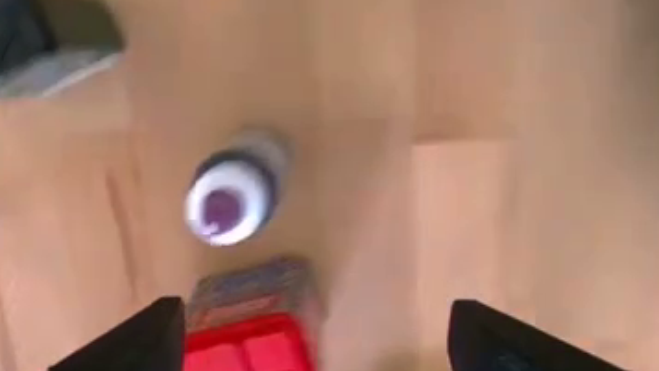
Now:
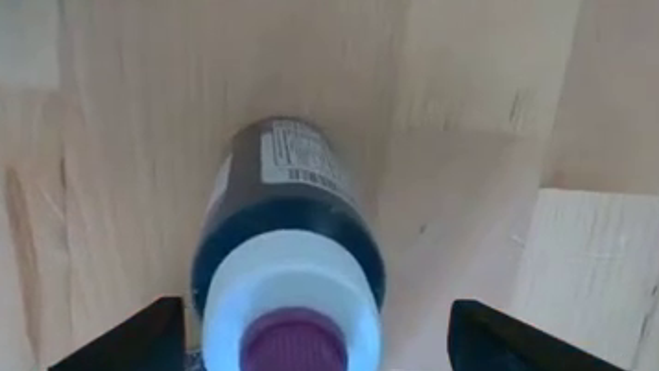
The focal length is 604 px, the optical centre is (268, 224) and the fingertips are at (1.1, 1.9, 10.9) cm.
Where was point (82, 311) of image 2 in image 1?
[156, 257]
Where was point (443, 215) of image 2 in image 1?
[358, 171]
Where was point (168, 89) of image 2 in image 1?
[189, 119]
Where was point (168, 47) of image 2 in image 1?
[186, 95]
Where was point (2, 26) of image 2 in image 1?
[98, 97]
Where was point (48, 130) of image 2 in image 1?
[128, 153]
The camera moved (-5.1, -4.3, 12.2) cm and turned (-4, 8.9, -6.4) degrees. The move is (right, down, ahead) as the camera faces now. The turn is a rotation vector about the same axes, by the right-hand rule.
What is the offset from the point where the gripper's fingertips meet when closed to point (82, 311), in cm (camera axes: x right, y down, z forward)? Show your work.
In image 1: (156, 257)
Lens distortion: small
With the camera's turn undone = (156, 257) rotated by (4, -8.9, 6.4) degrees = (55, 197)
Parallax in y = 197 − 311 = -114 px
Pixels from centre = 197 − 224 = -27 px
Depth = (focal length × move down − pixels from centre × move ahead) ÷ parallax = (604 × (-4.3) − (-27) × 12.2) ÷ (-114) = (-2597.2 − (-329.4)) ÷ (-114) = -2267.8 ÷ (-114) = 19.9 cm
Right of the camera = (x − centre x) × depth ÷ focal length = (82 − 268) × 19.9 ÷ 604 = -6.1 cm
Down from the camera = (y − centre y) × depth ÷ focal length = (311 − 224) × 19.9 ÷ 604 = 2.9 cm
From the fingertips = (right, down, depth) − fingertips = (-6.1, 2.9, 19.9) − (1.1, 1.9, 10.9) = (-7.2, 1.0, 9.0) cm
Between the fingers? no
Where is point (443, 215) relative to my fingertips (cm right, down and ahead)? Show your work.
In image 1: (358, 171)
Lens distortion: small
With the camera's turn undone = (358, 171) rotated by (4, -8.9, 6.4) degrees = (272, 134)
Parallax in x = 272 − 443 = -171 px
Pixels from centre = 272 − 268 = 4 px
Depth = (focal length × move right − pixels from centre × move ahead) ÷ parallax = (604 × (-5.1) − 4 × 12.2) ÷ (-171) = (-3080.4 − 48.8) ÷ (-171) = -3129.2 ÷ (-171) = 18.3 cm
Right of the camera = (x − centre x) × depth ÷ focal length = (443 − 268) × 18.3 ÷ 604 = 5.3 cm
Down from the camera = (y − centre y) × depth ÷ focal length = (215 − 224) × 18.3 ÷ 604 = -0.3 cm
From the fingertips = (right, down, depth) − fingertips = (5.3, -0.3, 18.3) − (1.1, 1.9, 10.9) = (4.2, -2.2, 7.4) cm
Between the fingers? no
